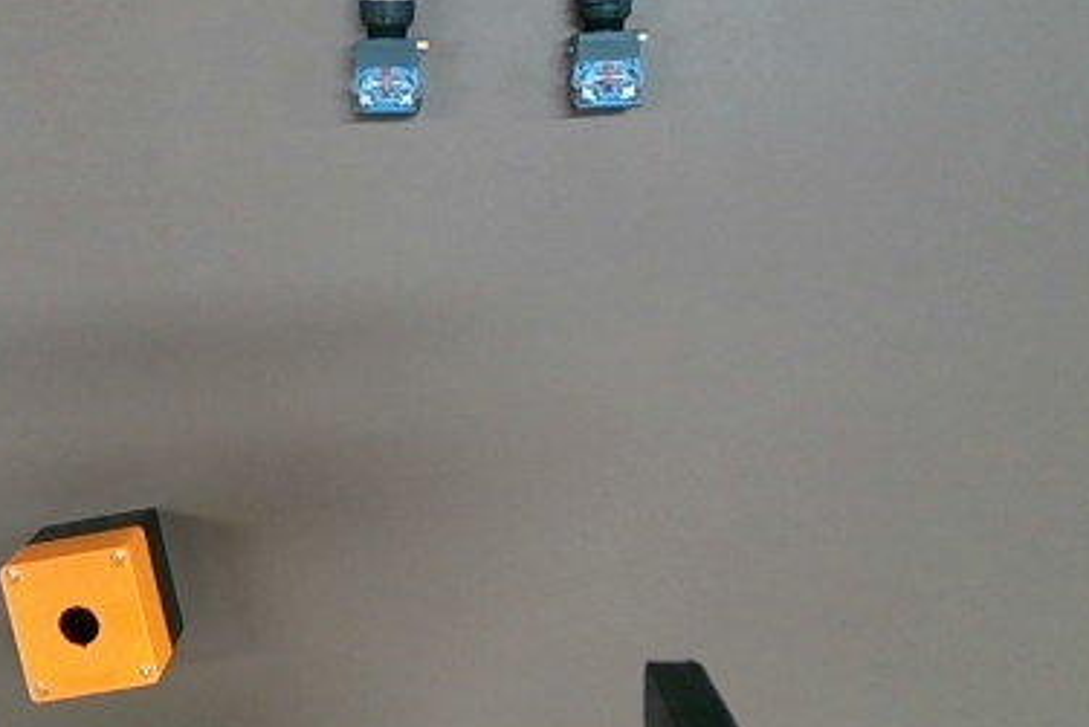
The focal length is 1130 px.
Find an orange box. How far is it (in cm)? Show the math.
Location: (88, 592)
Edge pixels: (73, 524), (111, 691)
Size in pixels = √((111 − 73)² + (691 − 524)²) = 171 px
Physical size ≈ 9.2 cm
Depth = focal length × physical size ÷ size in pixels = 1130 × 9.2 ÷ 171 = 60.8 cm
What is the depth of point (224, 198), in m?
0.624
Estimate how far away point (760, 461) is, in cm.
62.9
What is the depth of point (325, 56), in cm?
61.1
